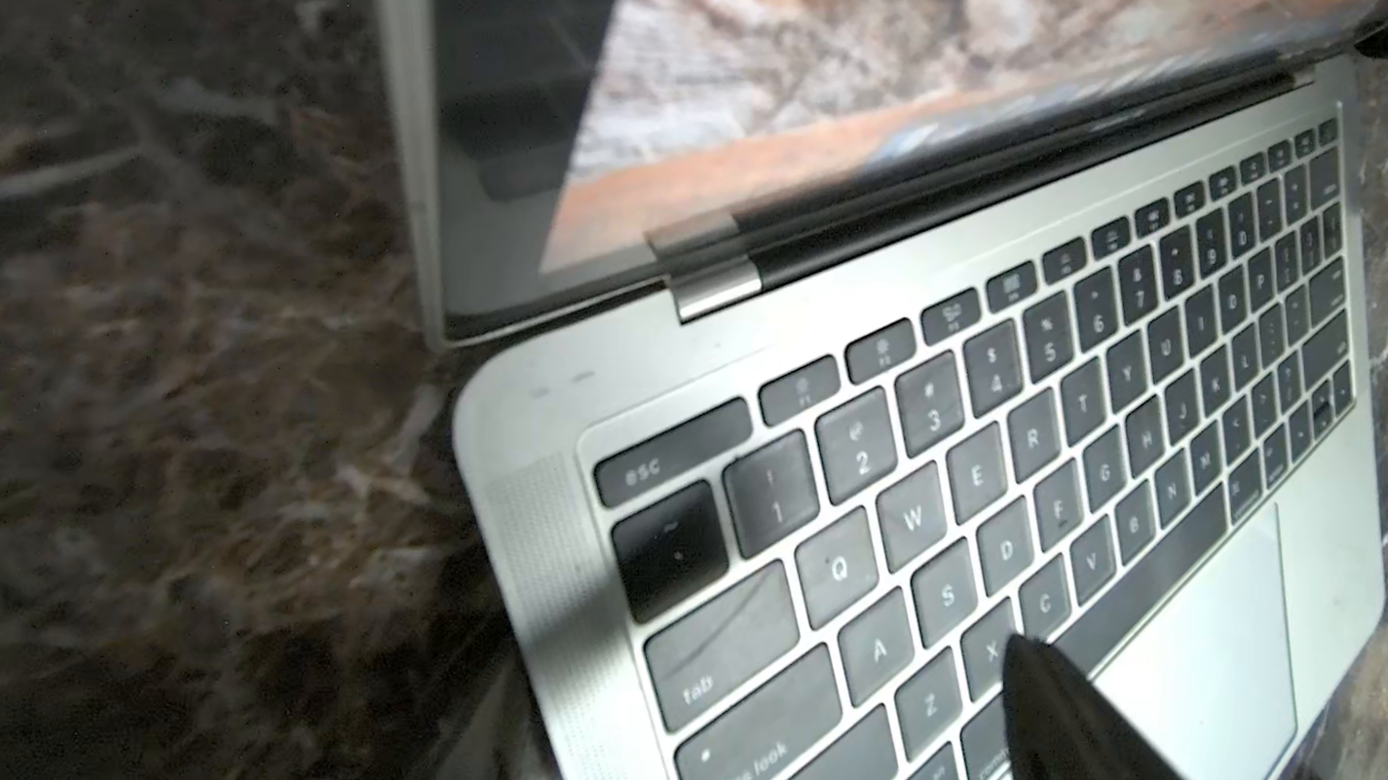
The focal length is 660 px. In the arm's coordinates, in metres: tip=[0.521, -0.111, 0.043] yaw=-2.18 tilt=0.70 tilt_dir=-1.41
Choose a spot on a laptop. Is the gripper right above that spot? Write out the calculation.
Laptop: pixel (799, 449)
Going straight down, the gripper lands at: (726, 632)
Gap right in the image ~ 0.015 m
Gap up in the image ~ 0.026 m
Image right, in the arm's axes = (cos(yaw), sin(yaw)) = (cos(-2.18), sin(-2.18)) = (-0.572, -0.820)
Image up, in the arm's axes = (-sin(yaw), cos(yaw)) = (0.820, -0.572)
Move = gap right * image right + gap up * image up = 0.015 * (-0.572, -0.820) + 0.026 * (0.820, -0.572) = (0.013, -0.027) m
Target = tip + move = (0.521, -0.111) + (0.013, -0.027) = (0.534, -0.138) m
Distance to move = sqrt(0.013**2 + (-0.027)**2) = 0.030 m
Lined up (within 0.02 m)? 0.030 >= 0.02, so no
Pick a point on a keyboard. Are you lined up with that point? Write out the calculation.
Keyboard: pixel (988, 477)
Going straight down, the gripper lands at: (726, 632)
Gap right in the image ~ 0.062 m
Gap up in the image ~ 0.015 m
Image right, in the arm's axes = (cos(yaw), sin(yaw)) = (cos(-2.18), sin(-2.18)) = (-0.572, -0.820)
Image up, in the arm's axes = (-sin(yaw), cos(yaw)) = (0.820, -0.572)
Move = gap right * image right + gap up * image up = 0.062 * (-0.572, -0.820) + 0.015 * (0.820, -0.572) = (-0.023, -0.059) m
Target = tip + move = (0.521, -0.111) + (-0.023, -0.059) = (0.498, -0.170) m
Distance to move = sqrt((-0.023)**2 + (-0.059)**2) = 0.063 m
Lined up (within 0.02 m)? 0.063 >= 0.02, so no
